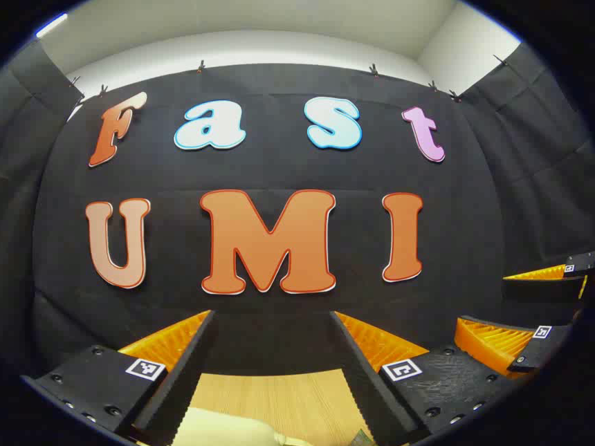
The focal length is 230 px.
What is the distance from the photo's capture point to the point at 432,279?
65.2cm

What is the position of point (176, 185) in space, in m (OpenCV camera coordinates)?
(-0.338, -0.120, 0.549)

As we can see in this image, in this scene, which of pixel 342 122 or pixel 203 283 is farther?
pixel 342 122

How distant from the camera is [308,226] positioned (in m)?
0.599

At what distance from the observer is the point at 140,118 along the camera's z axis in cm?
53.5

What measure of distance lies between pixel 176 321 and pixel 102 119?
887mm

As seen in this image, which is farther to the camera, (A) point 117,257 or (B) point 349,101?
(B) point 349,101

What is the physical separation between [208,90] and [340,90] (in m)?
0.458

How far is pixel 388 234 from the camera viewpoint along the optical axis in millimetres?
640

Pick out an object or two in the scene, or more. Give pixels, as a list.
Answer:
- small dark packet [358,442]
- pale cream suitcase [223,439]
- wooden table [288,397]

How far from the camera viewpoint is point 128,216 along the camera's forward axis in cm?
51.4

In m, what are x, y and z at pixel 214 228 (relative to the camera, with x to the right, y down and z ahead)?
(-0.220, 0.017, 0.557)

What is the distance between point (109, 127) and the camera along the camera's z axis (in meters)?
0.514

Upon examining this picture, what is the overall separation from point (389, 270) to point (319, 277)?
226 millimetres

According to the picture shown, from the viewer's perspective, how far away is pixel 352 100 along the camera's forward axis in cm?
65.0

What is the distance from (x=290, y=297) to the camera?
0.585 m

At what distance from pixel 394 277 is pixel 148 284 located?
74.8cm
